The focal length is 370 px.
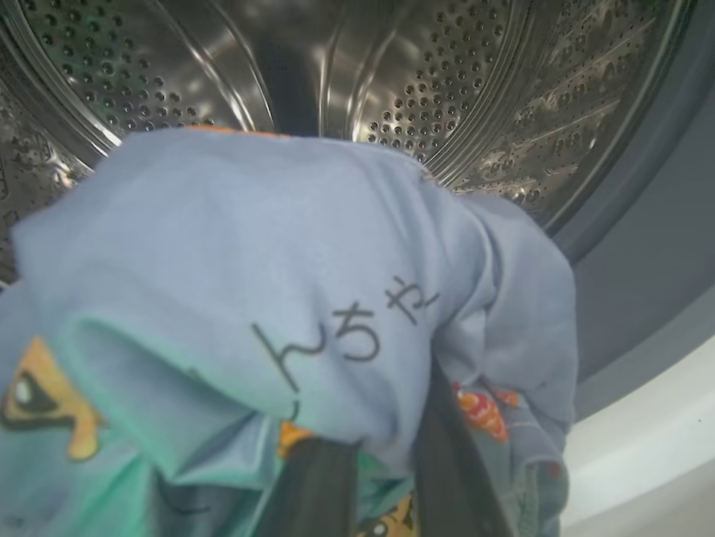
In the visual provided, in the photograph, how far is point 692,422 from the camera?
0.486 feet

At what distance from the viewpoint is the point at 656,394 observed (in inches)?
5.96

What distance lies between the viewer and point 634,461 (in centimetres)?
16.0

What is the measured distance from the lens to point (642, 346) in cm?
10.9

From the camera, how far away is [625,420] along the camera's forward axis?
0.517 ft
